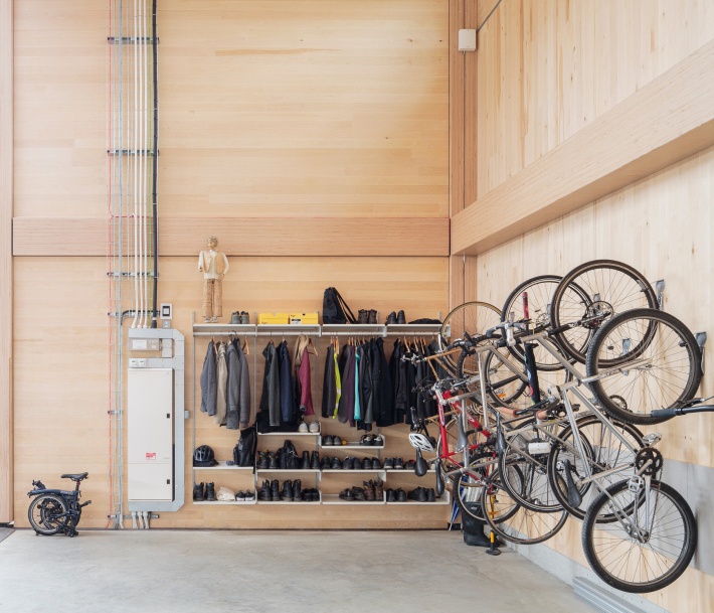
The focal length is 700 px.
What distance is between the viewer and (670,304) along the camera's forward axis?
3.78 m

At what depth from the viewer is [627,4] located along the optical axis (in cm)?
405

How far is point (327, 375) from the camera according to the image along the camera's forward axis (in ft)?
22.2

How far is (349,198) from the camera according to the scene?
23.6 feet

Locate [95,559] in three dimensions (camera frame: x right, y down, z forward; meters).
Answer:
(-2.19, 2.11, 5.82)

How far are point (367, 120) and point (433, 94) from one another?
2.45ft

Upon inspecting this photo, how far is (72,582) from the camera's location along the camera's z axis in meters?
5.20

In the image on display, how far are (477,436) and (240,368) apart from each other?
231 centimetres

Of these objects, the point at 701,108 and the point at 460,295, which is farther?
the point at 460,295

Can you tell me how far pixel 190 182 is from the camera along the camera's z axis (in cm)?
715

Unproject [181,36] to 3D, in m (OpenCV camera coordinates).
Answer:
(-1.80, -2.77, 7.16)

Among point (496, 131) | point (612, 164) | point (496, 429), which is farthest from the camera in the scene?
point (496, 131)

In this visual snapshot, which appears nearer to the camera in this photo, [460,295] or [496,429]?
[496,429]

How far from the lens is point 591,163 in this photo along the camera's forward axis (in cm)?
418

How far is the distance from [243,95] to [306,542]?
446 centimetres

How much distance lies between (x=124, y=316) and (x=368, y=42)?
12.3ft

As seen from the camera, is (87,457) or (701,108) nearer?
(701,108)

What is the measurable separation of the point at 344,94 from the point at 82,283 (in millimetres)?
3290

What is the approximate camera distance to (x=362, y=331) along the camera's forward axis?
22.8 feet

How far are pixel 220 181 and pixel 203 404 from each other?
226 centimetres

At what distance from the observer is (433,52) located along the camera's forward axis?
7.24 meters

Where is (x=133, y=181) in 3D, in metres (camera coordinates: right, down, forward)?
(-2.28, -1.27, 7.11)

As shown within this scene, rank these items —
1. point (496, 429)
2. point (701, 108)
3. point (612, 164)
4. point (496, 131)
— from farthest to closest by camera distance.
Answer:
point (496, 131) → point (496, 429) → point (612, 164) → point (701, 108)
